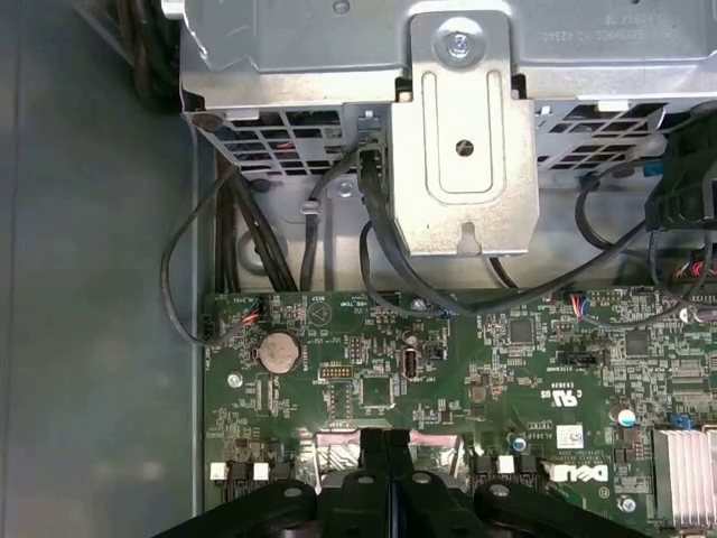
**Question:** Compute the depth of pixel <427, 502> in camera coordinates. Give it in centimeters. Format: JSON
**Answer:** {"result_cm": 9.9}

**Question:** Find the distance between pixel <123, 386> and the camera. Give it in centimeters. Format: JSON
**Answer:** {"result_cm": 15.4}

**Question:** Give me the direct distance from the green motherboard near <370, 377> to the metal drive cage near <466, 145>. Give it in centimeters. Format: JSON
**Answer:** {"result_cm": 12.5}

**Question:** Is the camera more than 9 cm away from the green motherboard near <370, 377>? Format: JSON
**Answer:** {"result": true}

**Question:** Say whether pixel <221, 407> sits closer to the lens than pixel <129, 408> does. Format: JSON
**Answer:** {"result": false}

